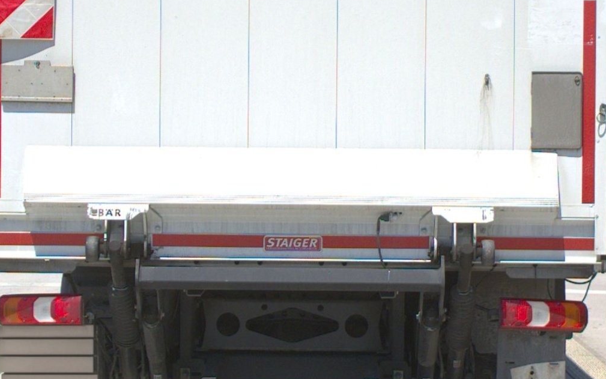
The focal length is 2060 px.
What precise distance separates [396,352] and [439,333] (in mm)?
1499

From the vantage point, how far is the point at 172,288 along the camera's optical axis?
409 inches

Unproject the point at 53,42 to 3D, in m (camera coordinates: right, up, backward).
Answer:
(-0.96, 0.56, -7.91)

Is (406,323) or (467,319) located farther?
(467,319)

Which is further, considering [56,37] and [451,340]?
[451,340]

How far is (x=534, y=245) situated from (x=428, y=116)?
28.4 inches

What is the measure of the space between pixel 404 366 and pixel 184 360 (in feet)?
2.99

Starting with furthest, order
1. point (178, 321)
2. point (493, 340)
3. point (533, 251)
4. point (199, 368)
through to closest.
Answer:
point (178, 321)
point (493, 340)
point (199, 368)
point (533, 251)

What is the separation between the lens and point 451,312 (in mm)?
10245

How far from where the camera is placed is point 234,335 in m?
8.63

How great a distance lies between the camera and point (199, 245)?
807 centimetres

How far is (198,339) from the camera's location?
334 inches

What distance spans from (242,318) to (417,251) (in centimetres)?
92

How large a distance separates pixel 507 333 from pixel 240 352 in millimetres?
1324

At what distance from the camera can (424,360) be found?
8.69m

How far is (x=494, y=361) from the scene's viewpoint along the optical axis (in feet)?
29.7

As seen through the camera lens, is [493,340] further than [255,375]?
Yes

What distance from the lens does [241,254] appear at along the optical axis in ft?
26.3

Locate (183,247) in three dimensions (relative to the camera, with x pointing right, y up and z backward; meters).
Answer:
(-0.47, -0.23, -8.03)

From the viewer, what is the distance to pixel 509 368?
8650 mm

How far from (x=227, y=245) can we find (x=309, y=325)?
85 centimetres

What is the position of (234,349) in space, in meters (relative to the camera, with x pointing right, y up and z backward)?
(-0.28, -0.66, -8.48)

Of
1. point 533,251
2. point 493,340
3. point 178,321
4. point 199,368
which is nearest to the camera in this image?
point 533,251
